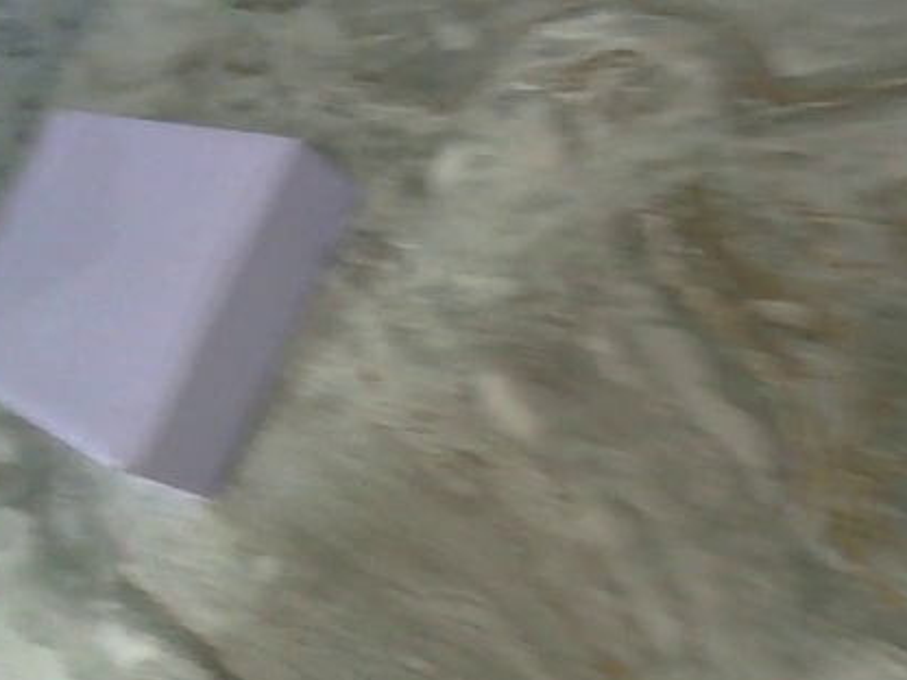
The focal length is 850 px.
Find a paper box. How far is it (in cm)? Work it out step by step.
Pixel: (142, 277)
Opposite edges: (67, 440), (217, 130)
Apparent span = √((217 − 67)² + (440 − 130)²) = 344 px
True span ≈ 14.1 cm
Distance = focal length × true span / apparent span = 850 × 14.1 / 344 = 34.8 cm
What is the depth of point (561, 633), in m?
0.253
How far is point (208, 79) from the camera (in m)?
0.452
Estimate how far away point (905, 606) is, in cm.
20.9
